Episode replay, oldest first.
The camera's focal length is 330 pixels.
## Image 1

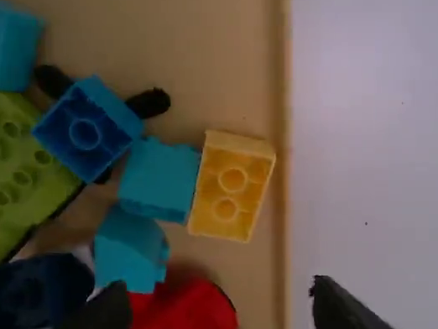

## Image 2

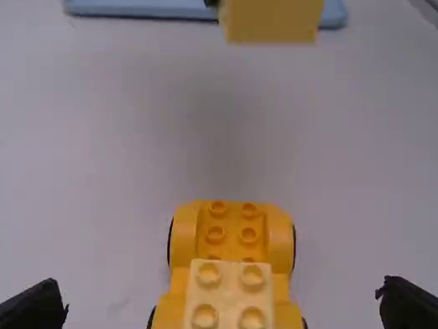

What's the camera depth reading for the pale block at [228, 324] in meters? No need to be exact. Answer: 0.11 m
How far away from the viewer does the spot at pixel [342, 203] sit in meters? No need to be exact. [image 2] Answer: 0.20 m
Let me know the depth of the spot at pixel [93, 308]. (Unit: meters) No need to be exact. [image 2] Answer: 0.15 m
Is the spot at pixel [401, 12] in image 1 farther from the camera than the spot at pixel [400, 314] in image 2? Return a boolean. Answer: true
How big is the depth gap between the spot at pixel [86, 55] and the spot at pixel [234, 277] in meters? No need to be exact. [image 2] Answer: 0.23 m
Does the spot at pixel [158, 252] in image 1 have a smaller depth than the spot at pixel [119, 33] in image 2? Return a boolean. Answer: true
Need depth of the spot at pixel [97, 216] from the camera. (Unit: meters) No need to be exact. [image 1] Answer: 0.18 m
